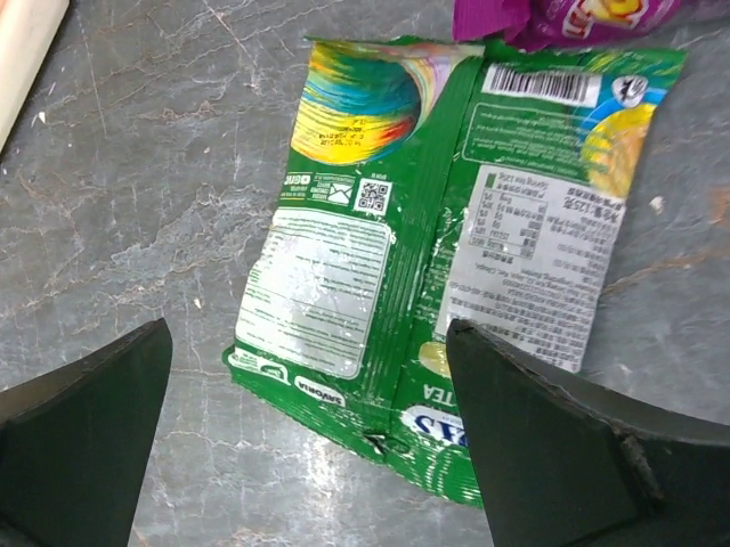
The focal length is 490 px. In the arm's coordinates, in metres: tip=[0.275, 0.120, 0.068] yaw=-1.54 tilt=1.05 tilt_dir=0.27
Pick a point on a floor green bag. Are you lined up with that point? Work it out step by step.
Floor green bag: at (448, 252)
Going straight down, the gripper lands at: (342, 330)
Gap right in the image: about 0.039 m
Gap up in the image: about 0.026 m
Image right, in the arm's axes = (cos(yaw), sin(yaw)) = (cos(-1.54), sin(-1.54)) = (0.031, -1.000)
Image up, in the arm's axes = (-sin(yaw), cos(yaw)) = (1.000, 0.031)
Move = gap right * image right + gap up * image up = 0.039 * (0.031, -1.000) + 0.026 * (1.000, 0.031) = (0.027, -0.038) m
New position = tip + move = (0.275, 0.120) + (0.027, -0.038) = (0.302, 0.082) m
Length of the move = sqrt(0.027^2 + (-0.038)^2) = 0.047 m
Lined up (within 0.02 m)? 0.047 >= 0.02, so no
